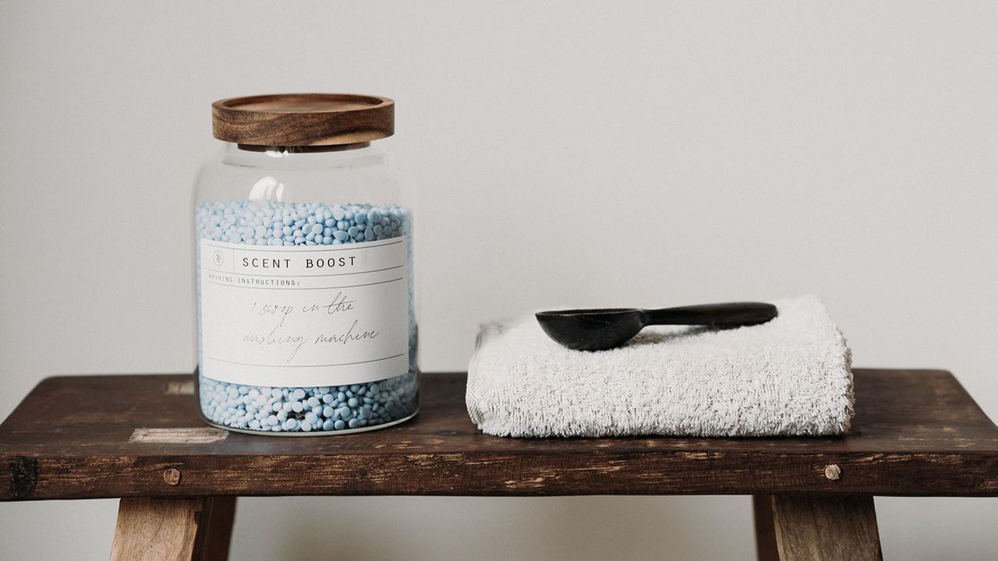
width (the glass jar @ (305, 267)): 14.6 centimeters
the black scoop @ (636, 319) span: 16.4 centimeters
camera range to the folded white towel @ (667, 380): 106.9 centimeters
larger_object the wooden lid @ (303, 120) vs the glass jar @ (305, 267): the glass jar
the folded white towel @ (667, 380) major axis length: 25.5 centimeters
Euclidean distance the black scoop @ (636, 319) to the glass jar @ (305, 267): 24.1 centimeters
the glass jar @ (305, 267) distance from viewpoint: 105.8 centimeters
